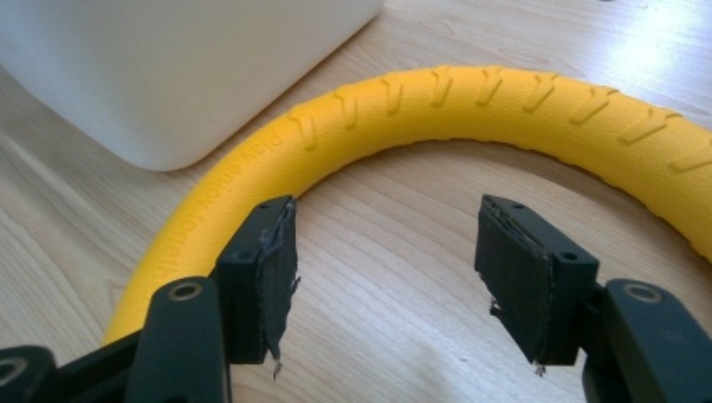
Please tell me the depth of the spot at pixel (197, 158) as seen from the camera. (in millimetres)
The spot at pixel (197, 158) sits about 215 millimetres away.
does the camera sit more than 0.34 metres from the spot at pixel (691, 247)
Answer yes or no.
no
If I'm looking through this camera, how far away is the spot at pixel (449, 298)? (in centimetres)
Looks like 16.7 centimetres.
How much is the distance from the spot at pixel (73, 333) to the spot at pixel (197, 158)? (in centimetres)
Approximately 10.5 centimetres.
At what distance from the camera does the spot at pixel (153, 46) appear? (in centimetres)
I'd say 16.1 centimetres.
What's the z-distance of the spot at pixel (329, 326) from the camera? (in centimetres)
It's roughly 16.3 centimetres from the lens.
